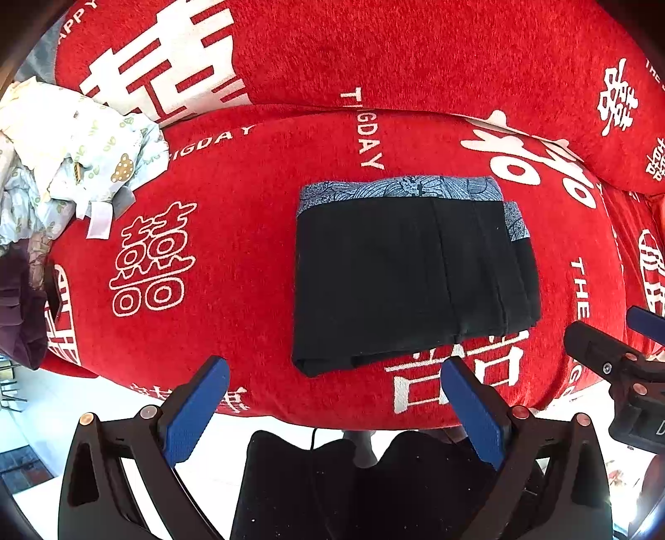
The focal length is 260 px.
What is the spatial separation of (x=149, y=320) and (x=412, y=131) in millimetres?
513

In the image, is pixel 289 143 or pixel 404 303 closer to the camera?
pixel 404 303

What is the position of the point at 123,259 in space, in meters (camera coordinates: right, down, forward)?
(-0.360, -0.040, 0.329)

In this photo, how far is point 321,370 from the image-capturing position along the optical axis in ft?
0.864

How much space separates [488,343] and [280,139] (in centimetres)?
43.1

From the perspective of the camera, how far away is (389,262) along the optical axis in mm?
246

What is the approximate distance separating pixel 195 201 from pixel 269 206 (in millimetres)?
125

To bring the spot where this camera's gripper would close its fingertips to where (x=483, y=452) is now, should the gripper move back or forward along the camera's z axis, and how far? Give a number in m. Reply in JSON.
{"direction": "back", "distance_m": 0.067}

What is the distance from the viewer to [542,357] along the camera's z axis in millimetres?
276

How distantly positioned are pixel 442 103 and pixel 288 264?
0.356 m

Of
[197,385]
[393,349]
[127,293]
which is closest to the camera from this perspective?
[197,385]

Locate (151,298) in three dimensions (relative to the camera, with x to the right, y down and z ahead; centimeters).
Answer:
(-27.8, 2.4, 31.9)

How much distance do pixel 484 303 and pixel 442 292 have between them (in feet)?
0.159

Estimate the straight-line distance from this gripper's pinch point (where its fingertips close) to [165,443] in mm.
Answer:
93

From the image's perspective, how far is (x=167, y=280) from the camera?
1.059 ft

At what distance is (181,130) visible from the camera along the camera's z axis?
0.373 meters

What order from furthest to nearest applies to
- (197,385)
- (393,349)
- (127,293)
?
(127,293) → (393,349) → (197,385)

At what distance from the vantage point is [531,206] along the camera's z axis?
1.026 ft

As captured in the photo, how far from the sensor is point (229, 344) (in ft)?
1.046

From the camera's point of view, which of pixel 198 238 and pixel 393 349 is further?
pixel 198 238

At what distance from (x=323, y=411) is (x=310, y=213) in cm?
24.6

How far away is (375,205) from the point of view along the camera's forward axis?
0.257 m

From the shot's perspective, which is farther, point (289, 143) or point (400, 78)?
point (289, 143)

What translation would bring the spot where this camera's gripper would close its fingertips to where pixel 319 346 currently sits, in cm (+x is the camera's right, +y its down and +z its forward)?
(-1.3, 2.7, 11.4)

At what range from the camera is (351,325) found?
24.1 cm

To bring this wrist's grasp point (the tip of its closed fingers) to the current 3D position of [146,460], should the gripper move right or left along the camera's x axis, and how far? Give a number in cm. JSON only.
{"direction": "left", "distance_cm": 5.2}

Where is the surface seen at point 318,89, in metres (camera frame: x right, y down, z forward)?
(-0.024, -0.308, 0.325)
